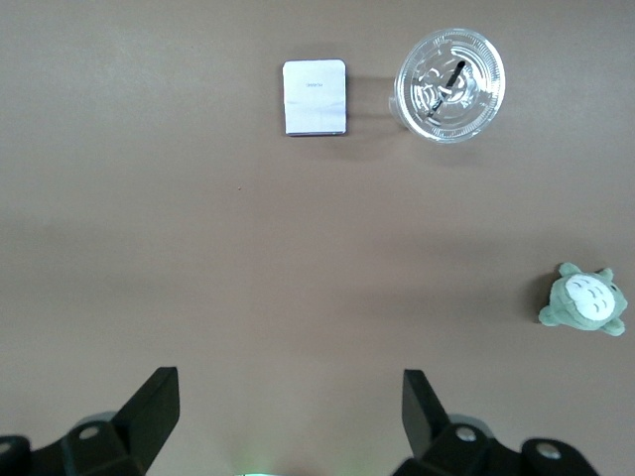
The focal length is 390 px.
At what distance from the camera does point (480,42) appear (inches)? Approx. 12.8 inches.
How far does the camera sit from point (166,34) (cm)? Approx. 45.9 centimeters.
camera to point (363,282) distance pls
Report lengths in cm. Approx. 53.5 centimeters.
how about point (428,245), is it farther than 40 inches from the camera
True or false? False.
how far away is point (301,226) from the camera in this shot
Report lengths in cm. Approx. 51.6 centimeters.
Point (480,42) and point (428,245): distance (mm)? Approx. 267 millimeters.
